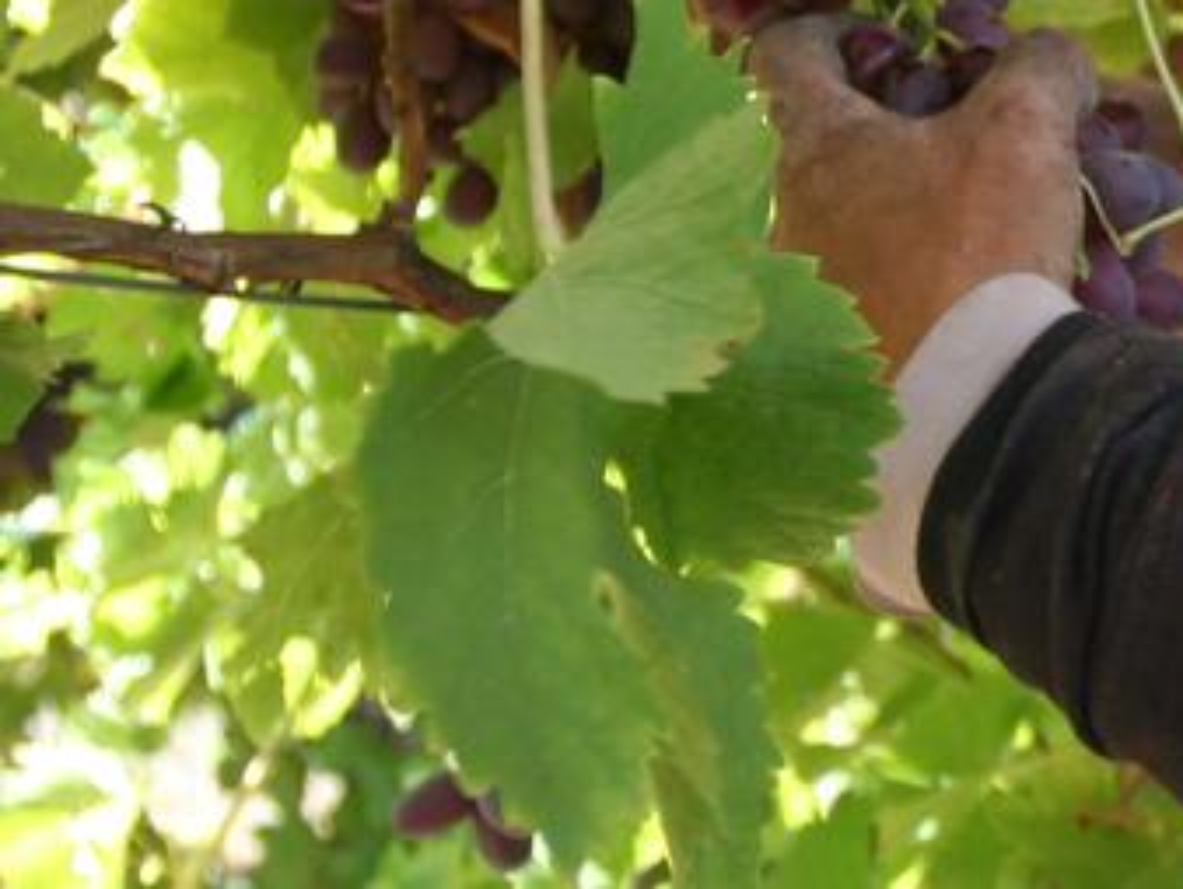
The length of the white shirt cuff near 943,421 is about 0.10 meters.
